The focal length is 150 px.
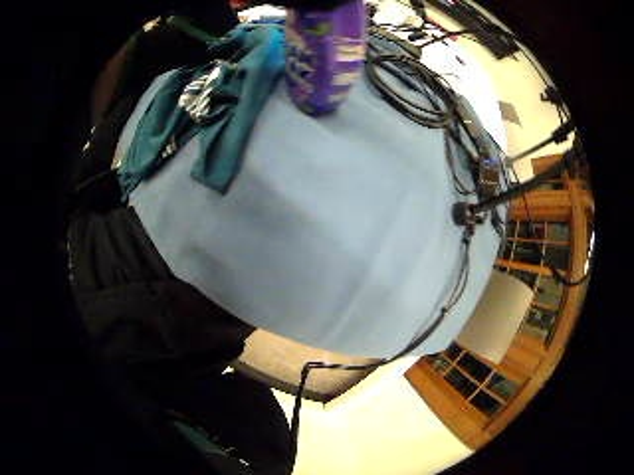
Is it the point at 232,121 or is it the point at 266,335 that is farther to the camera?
the point at 266,335

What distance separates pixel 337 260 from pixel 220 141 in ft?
0.569

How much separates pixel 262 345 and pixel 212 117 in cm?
166.2

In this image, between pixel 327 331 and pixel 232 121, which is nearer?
pixel 232 121

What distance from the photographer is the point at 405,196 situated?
0.160 m

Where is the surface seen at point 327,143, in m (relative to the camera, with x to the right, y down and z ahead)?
(0.006, -0.091, 0.146)

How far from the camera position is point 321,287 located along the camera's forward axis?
0.500 ft

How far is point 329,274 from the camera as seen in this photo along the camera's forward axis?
6.01 inches

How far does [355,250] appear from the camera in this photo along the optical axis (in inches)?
6.10

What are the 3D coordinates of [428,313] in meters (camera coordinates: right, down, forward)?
(0.168, 0.133, 0.180)

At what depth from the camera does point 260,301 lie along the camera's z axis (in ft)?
0.468

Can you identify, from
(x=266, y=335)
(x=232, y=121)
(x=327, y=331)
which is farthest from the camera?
(x=266, y=335)

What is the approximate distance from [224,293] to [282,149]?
0.544ft

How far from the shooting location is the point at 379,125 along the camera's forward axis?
153 mm

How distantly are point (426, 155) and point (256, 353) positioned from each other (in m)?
1.825

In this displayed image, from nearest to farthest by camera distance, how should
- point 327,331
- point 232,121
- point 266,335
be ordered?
point 232,121 < point 327,331 < point 266,335

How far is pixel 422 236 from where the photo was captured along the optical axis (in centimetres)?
16.7

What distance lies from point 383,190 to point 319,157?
78 mm

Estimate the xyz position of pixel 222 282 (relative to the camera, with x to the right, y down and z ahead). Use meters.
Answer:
(-0.105, 0.057, 0.135)

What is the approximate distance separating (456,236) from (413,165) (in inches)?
5.14

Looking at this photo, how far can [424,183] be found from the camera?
0.536 ft

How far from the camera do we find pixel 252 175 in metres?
0.136

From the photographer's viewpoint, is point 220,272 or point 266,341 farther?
point 266,341
